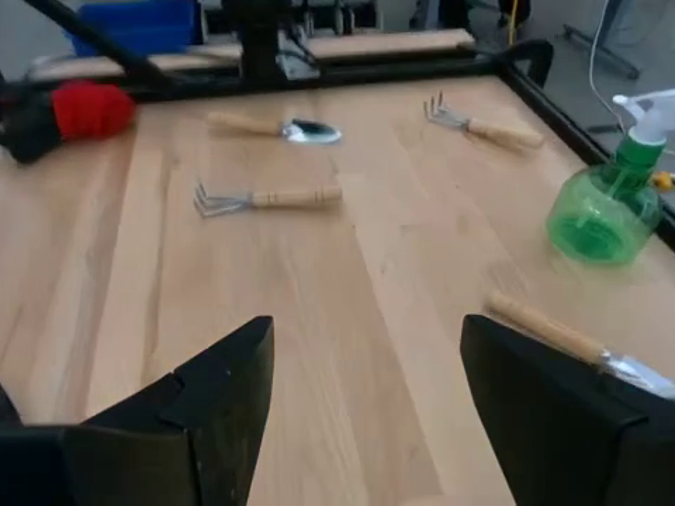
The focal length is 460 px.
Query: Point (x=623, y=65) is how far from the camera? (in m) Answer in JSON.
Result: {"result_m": 2.686}
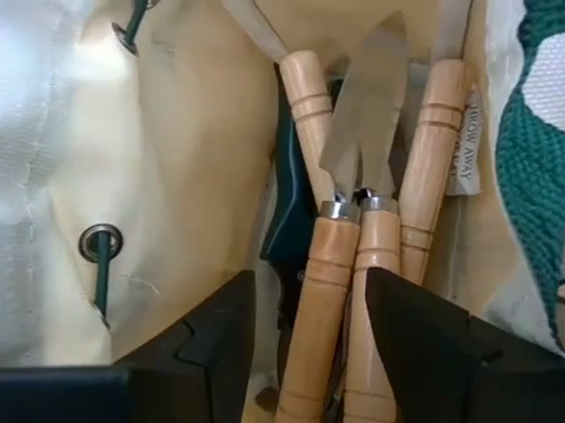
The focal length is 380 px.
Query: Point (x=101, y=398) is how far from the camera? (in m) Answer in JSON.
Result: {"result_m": 0.035}
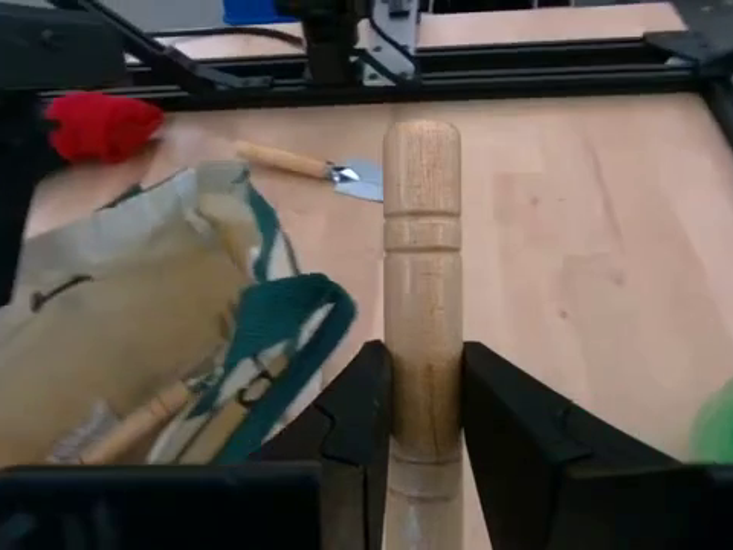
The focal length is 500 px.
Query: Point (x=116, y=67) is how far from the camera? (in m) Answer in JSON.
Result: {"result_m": 0.156}
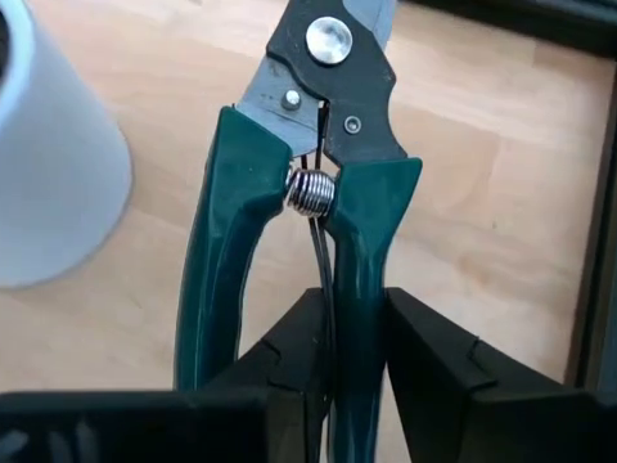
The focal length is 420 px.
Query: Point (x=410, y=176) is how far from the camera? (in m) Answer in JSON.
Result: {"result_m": 0.103}
